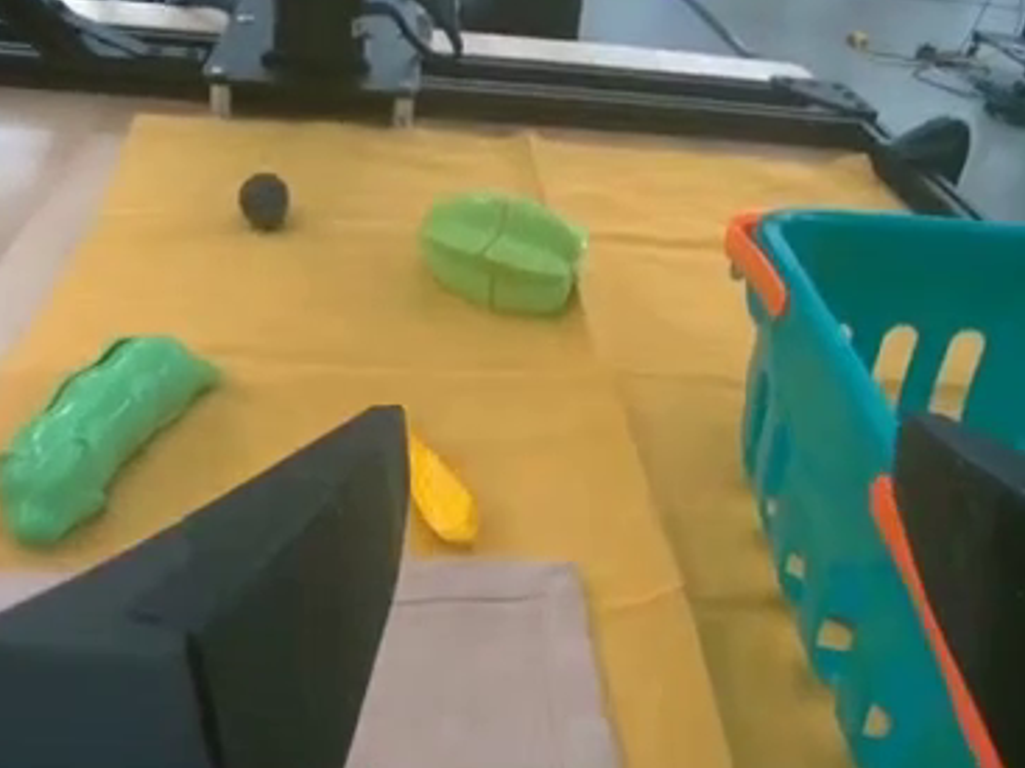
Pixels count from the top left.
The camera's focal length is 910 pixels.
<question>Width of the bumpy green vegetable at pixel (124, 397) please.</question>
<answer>Edge to edge, the bumpy green vegetable at pixel (124, 397) spans 2.8 centimeters.</answer>
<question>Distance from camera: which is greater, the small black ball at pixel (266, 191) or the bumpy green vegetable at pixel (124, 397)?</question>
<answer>From the camera's viewpoint, the farther of the small black ball at pixel (266, 191) and the bumpy green vegetable at pixel (124, 397) is the small black ball.</answer>
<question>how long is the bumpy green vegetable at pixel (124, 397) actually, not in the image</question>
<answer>In real life, the bumpy green vegetable at pixel (124, 397) is about 7.9 centimeters long.</answer>
